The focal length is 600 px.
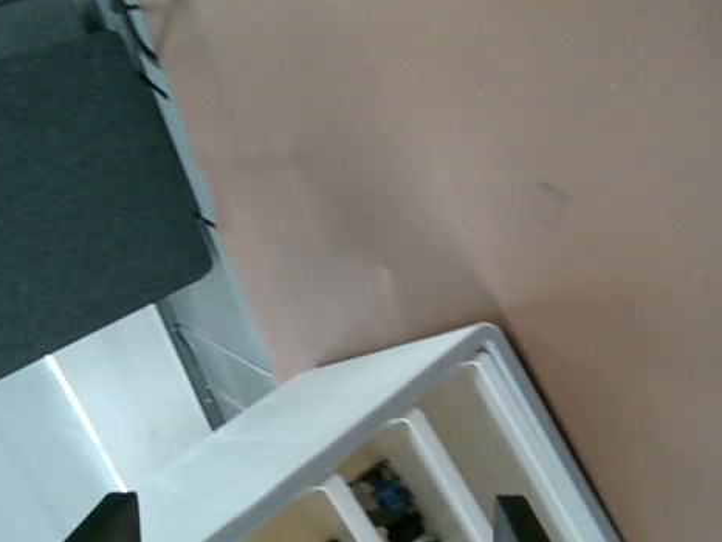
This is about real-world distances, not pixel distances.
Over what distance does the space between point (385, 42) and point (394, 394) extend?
0.724 feet

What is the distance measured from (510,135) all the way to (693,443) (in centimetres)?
20.1

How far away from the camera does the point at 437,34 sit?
1.152 feet

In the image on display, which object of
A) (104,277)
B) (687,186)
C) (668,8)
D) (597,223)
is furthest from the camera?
(104,277)

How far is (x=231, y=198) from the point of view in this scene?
68.6cm

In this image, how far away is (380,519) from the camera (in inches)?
16.96

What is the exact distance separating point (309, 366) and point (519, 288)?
39.0 centimetres

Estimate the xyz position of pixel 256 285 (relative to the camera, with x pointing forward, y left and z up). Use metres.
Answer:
(0.742, 0.129, -0.019)

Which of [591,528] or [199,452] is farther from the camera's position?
[199,452]

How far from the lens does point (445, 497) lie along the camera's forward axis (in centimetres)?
38.5

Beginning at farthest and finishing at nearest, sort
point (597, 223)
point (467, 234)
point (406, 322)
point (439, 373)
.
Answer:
point (406, 322) → point (467, 234) → point (439, 373) → point (597, 223)

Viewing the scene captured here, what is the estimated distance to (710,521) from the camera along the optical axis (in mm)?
346

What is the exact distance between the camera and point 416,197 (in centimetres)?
43.1

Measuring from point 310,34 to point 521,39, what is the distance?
7.29 inches

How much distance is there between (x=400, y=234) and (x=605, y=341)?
0.569 ft

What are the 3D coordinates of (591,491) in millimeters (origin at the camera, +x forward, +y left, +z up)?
(412, -161, -154)

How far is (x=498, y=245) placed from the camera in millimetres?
387

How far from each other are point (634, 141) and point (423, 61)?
139 millimetres

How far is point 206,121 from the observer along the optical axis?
0.65 m

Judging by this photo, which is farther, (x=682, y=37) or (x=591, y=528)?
(x=591, y=528)

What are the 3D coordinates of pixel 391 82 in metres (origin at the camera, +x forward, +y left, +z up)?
(0.399, -0.020, 0.123)

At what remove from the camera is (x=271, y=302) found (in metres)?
0.73
